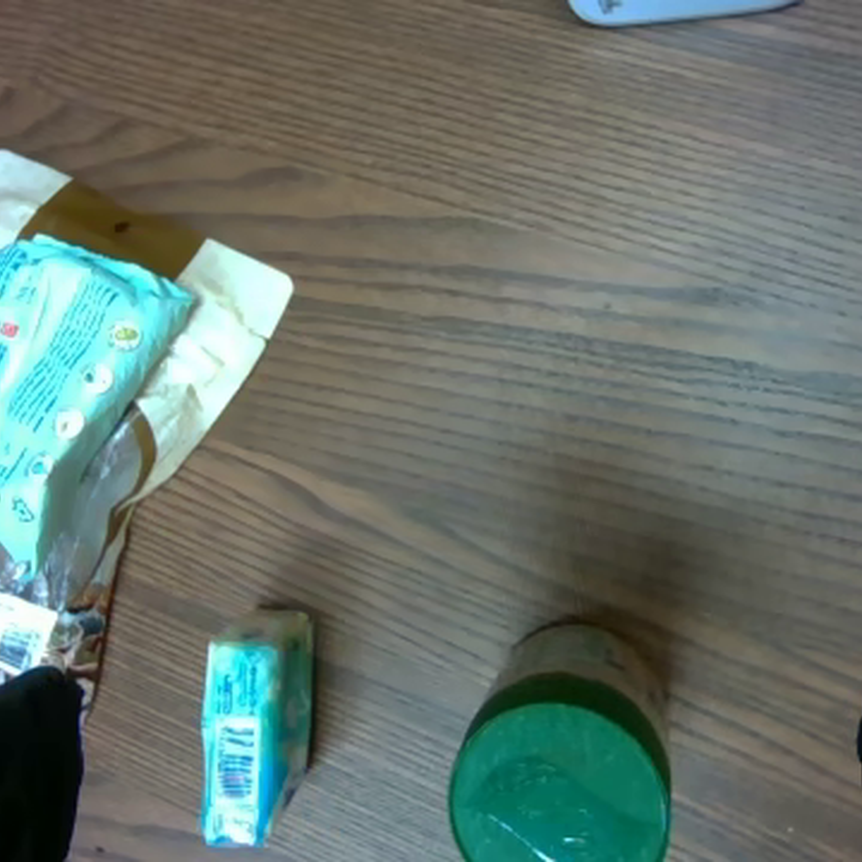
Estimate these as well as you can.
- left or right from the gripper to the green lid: Right
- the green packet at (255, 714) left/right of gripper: Left
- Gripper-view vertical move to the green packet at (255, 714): Down
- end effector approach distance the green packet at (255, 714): 14 cm
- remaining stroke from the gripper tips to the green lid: 9 cm
